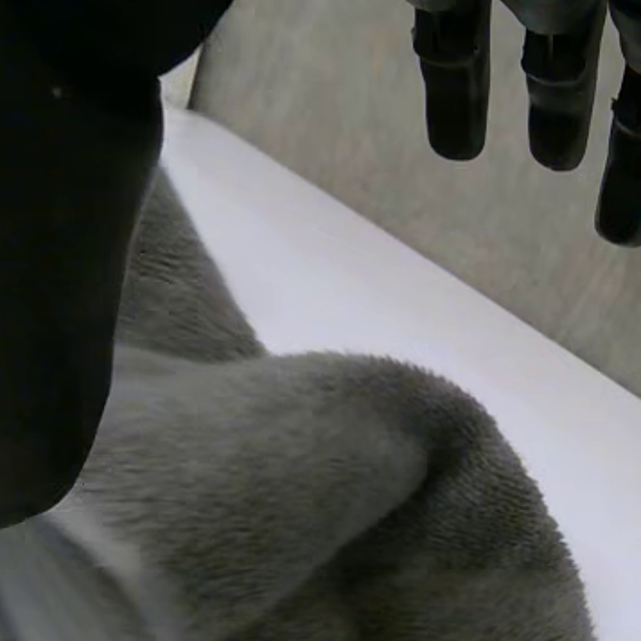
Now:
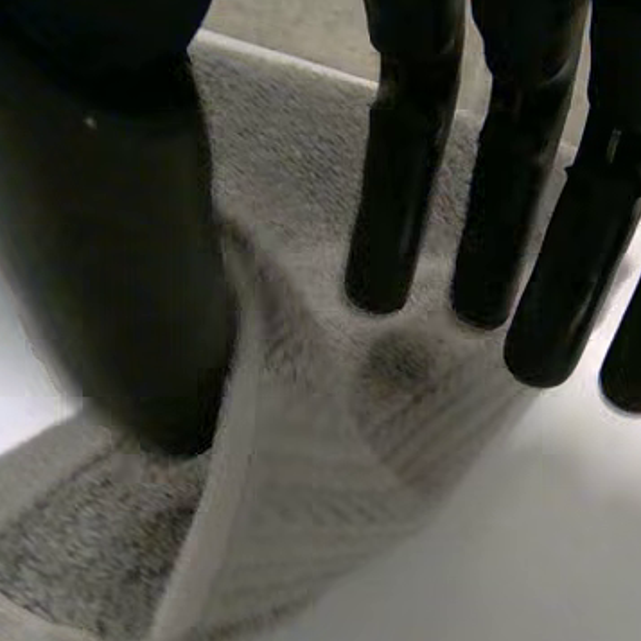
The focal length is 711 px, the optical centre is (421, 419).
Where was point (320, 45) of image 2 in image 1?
[432, 241]
